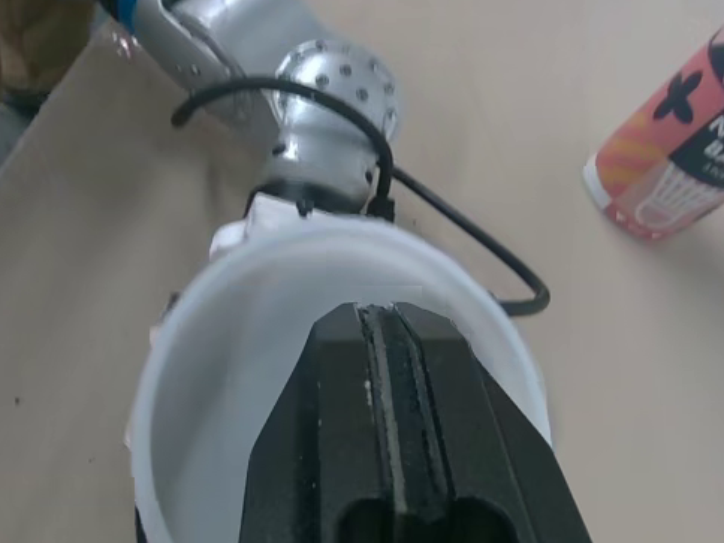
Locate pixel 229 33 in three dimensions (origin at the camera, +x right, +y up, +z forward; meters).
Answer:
(-0.052, 0.093, 0.225)

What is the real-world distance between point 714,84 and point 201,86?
226mm

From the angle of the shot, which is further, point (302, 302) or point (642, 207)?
point (642, 207)

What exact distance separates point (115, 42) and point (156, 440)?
264 mm

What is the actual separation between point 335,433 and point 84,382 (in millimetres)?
188

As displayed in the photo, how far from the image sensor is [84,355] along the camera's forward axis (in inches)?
8.68

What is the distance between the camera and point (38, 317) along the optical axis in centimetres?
22.1

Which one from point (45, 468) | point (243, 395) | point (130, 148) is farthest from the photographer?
point (130, 148)

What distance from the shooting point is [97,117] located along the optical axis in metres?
0.267

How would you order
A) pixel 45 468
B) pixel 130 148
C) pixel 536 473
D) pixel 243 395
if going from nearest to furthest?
pixel 536 473, pixel 243 395, pixel 45 468, pixel 130 148

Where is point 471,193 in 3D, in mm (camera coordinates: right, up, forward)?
(58, 41, 314)

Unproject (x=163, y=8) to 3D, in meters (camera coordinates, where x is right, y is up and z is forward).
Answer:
(-0.080, 0.106, 0.227)

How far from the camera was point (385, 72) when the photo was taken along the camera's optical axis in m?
0.244

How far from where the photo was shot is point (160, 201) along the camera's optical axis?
25.9 centimetres

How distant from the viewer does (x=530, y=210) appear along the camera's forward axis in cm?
32.3

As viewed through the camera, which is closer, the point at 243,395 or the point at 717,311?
the point at 243,395

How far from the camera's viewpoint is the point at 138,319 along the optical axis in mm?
233

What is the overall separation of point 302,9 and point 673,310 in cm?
24.9

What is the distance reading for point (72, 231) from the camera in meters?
0.240

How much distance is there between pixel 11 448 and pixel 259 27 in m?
0.183

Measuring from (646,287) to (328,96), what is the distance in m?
0.212

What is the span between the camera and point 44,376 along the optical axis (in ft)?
0.697

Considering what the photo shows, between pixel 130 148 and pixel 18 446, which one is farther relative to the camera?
pixel 130 148
